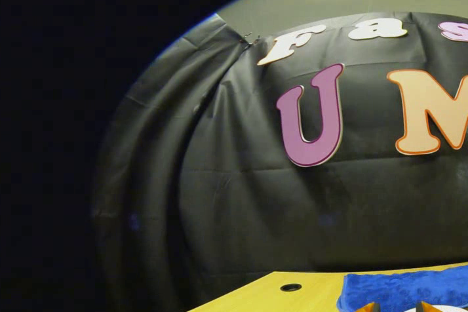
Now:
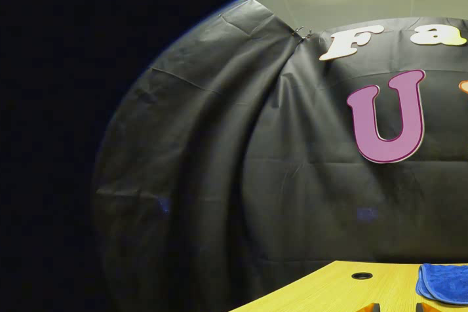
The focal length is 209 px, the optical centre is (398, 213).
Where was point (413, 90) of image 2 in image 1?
[332, 85]
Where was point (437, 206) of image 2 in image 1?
[366, 209]
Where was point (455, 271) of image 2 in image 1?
[380, 281]
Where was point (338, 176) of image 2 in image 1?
[268, 184]
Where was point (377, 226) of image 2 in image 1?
[308, 233]
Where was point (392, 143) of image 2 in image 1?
[314, 144]
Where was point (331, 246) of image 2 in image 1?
[268, 257]
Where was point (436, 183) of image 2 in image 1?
[364, 184]
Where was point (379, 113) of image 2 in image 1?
[304, 114]
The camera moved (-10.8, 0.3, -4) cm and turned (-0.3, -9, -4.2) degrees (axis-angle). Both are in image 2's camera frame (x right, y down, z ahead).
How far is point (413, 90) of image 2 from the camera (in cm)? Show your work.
Same point in image 1: (332, 85)
Lens distortion: too large to triangulate
Estimated depth ~ 46.6 cm
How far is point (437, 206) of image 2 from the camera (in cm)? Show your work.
Same point in image 1: (366, 209)
Lens distortion: small
With the camera's turn undone = (366, 209) rotated by (0.3, 9, 4.2) degrees = (399, 207)
Disparity in x = 399 - 437 = -38 px
Pixels from centre = 399 - 398 = 1 px
Depth = (focal length * move right - pixels from centre * move ahead) / disparity = (209 * (-10.8) - 1 * (-4)) / (-38) = (-2257.2 - (-4)) / (-38) = -2253.2 / (-38) = 59.3 cm
